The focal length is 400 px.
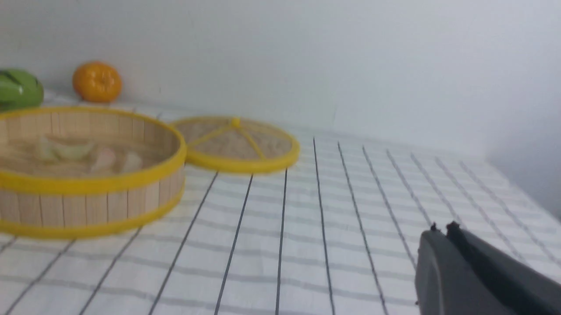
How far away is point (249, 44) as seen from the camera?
0.739 meters

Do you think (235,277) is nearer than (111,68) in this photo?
Yes

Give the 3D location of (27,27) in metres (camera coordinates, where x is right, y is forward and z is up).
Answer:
(-0.466, 0.732, 0.249)

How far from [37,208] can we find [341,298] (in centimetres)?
29.4

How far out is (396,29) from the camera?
2.362ft

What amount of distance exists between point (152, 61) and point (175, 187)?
0.394 meters

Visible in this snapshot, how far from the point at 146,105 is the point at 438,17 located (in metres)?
0.567

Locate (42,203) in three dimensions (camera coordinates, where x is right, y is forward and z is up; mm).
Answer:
(-216, 362, -37)

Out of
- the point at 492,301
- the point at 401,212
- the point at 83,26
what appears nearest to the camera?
the point at 492,301

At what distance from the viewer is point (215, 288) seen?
36.9 cm

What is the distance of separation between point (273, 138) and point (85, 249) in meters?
0.372

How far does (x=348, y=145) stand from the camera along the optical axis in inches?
32.48

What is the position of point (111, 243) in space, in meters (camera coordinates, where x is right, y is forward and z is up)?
(-0.171, 0.403, -0.082)

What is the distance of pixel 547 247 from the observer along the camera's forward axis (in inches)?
20.93

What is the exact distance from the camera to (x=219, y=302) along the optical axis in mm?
353

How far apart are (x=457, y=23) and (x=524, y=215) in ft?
1.145

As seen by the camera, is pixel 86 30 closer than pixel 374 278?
No

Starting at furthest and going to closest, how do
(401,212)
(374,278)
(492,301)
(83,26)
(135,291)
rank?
1. (83,26)
2. (401,212)
3. (374,278)
4. (135,291)
5. (492,301)

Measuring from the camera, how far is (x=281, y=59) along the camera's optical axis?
751 millimetres

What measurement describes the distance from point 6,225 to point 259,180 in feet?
1.055

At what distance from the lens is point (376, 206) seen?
581 mm

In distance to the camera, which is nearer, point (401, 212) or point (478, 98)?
point (401, 212)

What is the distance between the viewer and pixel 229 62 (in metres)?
0.755
